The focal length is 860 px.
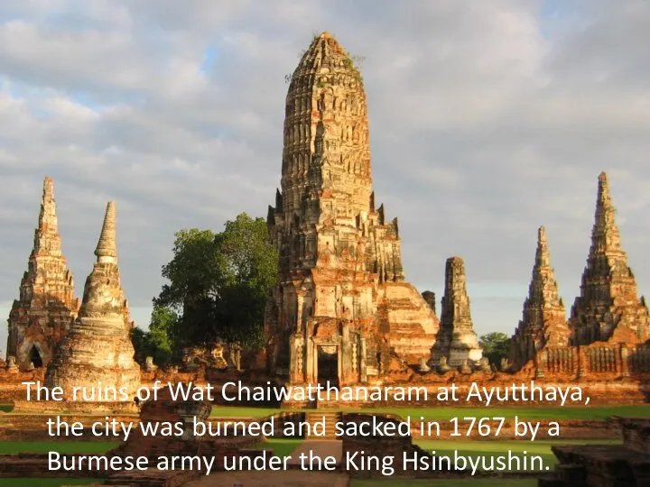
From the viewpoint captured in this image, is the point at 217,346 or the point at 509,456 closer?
the point at 509,456

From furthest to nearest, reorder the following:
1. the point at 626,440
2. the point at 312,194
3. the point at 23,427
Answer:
the point at 312,194 > the point at 23,427 > the point at 626,440

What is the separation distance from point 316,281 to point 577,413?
37.7 ft

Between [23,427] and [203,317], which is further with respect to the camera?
[203,317]

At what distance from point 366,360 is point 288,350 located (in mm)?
3211

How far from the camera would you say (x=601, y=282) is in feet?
164

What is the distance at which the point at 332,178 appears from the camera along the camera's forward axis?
123ft

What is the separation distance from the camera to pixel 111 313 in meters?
29.7

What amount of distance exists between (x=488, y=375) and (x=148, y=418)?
20.8 metres

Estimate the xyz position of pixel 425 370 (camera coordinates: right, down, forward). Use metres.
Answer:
(4.44, 5.59, 38.03)

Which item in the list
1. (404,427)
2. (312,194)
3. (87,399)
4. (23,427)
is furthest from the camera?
(312,194)

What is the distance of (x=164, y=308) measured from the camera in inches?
2164

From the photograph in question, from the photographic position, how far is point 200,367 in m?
36.5

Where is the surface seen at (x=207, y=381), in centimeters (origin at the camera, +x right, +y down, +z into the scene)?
(-463, 545, 3394)

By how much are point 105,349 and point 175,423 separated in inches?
571

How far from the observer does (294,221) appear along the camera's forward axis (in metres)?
52.8

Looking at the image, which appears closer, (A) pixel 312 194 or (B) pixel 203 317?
(A) pixel 312 194

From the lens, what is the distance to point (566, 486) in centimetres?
1103

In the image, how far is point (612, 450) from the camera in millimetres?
10938

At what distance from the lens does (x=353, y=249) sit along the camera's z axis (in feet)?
123

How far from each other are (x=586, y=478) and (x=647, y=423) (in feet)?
3.38

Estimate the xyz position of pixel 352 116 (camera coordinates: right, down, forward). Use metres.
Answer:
(1.78, -8.22, 55.91)

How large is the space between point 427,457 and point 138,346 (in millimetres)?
43756
